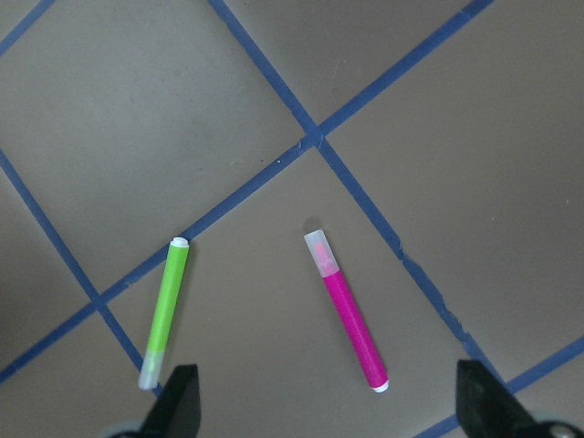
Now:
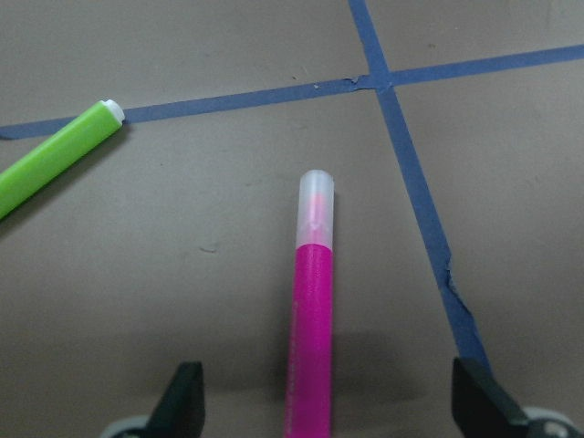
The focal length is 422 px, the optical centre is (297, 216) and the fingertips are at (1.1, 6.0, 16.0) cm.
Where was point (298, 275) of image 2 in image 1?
[331, 295]
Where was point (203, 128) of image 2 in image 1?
[232, 223]
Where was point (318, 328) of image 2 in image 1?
[353, 318]
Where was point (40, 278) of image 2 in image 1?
[214, 352]
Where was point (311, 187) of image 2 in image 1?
[312, 241]
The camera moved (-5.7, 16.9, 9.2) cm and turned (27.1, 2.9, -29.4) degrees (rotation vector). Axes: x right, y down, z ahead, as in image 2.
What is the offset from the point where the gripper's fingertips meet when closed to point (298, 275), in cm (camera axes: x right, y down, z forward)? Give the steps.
Same point in image 1: (331, 295)
Lens distortion: small
Without the rotation = (331, 295) rotated by (-27.1, -2.9, 29.4) degrees = (203, 535)
Shift in y = 535 - 275 = 260 px
Pixels from centre = 535 - 216 = 319 px
Depth = (focal length * move down - pixels from centre * move ahead) / shift = (422 * 16.9 - 319 * 9.2) / 260 = (7131.8 - 2934.8) / 260 = 4197 / 260 = 16.1 cm
Right of the camera = (x - centre x) * depth / focal length = (298 - 297) * 16.1 / 422 = 0.0 cm
Down from the camera = (y - centre y) * depth / focal length = (275 - 216) * 16.1 / 422 = 2.3 cm
From the fingertips = (right, down, depth) - fingertips = (0.0, 2.3, 16.1) - (1.1, 6.0, 16.0) = (-1.1, -3.7, 0.1) cm
If I closed now, would that point be between the fingertips? no
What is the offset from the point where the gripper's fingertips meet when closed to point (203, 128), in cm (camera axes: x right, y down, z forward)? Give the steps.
Same point in image 1: (232, 223)
Lens distortion: small
Without the rotation = (232, 223) rotated by (-27.1, -2.9, 29.4) degrees = (153, 386)
Shift in y = 386 - 128 = 258 px
Pixels from centre = 386 - 216 = 170 px
Depth = (focal length * move down - pixels from centre * move ahead) / shift = (422 * 16.9 - 170 * 9.2) / 258 = (7131.8 - 1564) / 258 = 5567.8 / 258 = 21.6 cm
Right of the camera = (x - centre x) * depth / focal length = (203 - 297) * 21.6 / 422 = -4.8 cm
Down from the camera = (y - centre y) * depth / focal length = (128 - 216) * 21.6 / 422 = -4.5 cm
From the fingertips = (right, down, depth) - fingertips = (-4.8, -4.5, 21.6) - (1.1, 6.0, 16.0) = (-5.9, -10.5, 5.6) cm
If I closed now, would that point be between the fingertips? no
